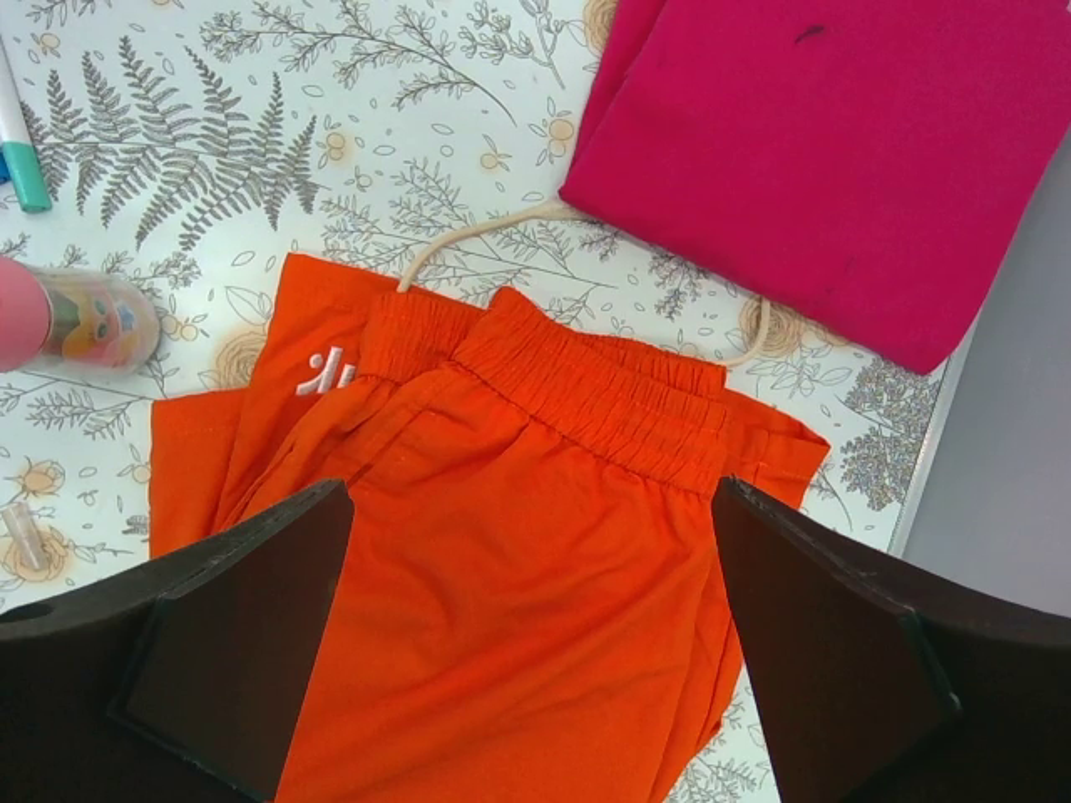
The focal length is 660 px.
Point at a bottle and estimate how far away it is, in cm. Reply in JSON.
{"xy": [87, 318], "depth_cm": 25.9}
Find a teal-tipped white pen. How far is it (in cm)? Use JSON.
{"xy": [30, 168], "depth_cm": 31.0}
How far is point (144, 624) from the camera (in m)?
0.073
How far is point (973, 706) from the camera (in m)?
0.061
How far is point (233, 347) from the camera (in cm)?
33.3
